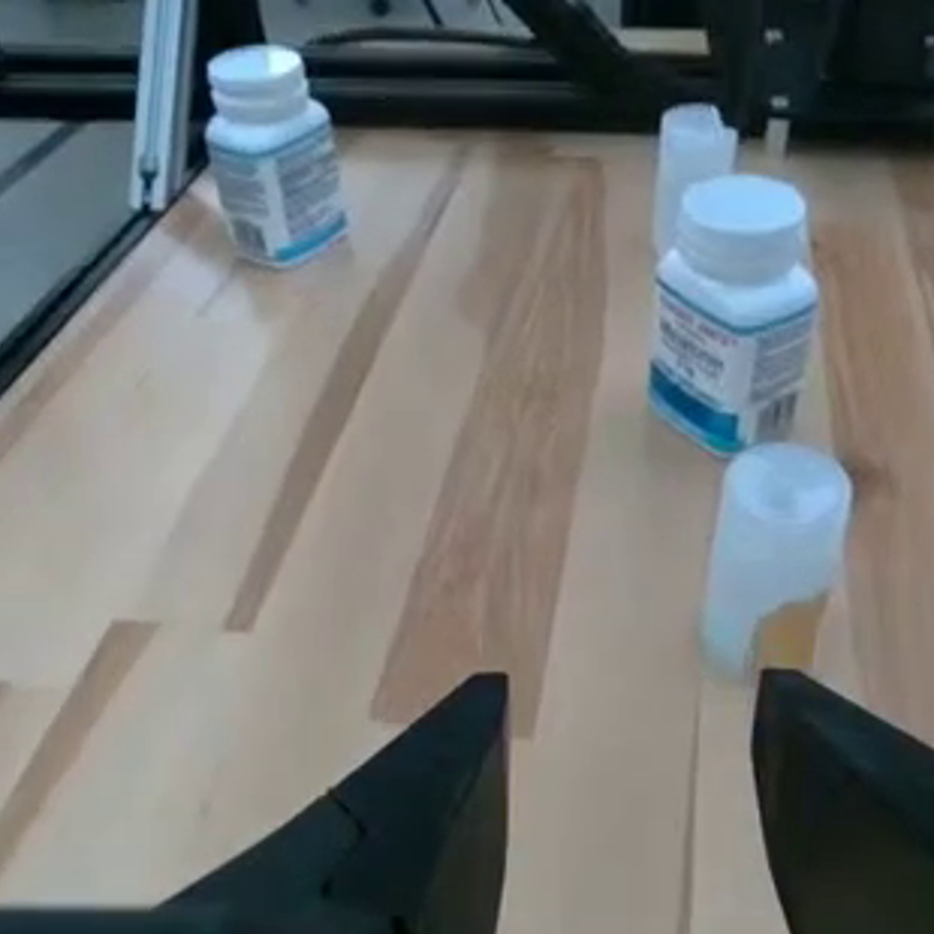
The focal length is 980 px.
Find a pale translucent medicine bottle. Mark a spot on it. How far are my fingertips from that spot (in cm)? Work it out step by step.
Where the fingertips would meet: at (634, 714), depth ≈ 10.9 cm
Pale translucent medicine bottle: at (733, 281), depth ≈ 30.4 cm
Forward = object depth - fingertip depth = 30.4 - 10.9 = 19.5 cm
Right of the fingertips ≈ 5.0 cm
Down from the fingertips ≈ -10.1 cm
Straight-line distance = sqrt(forward^2 + right^2 + down^2) = sqrt(19.5^2 + 5.0^2 + (-10.1)^2) = 22.5 cm
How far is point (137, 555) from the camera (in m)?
0.32
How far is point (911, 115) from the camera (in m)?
0.51
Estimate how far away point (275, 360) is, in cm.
40.0
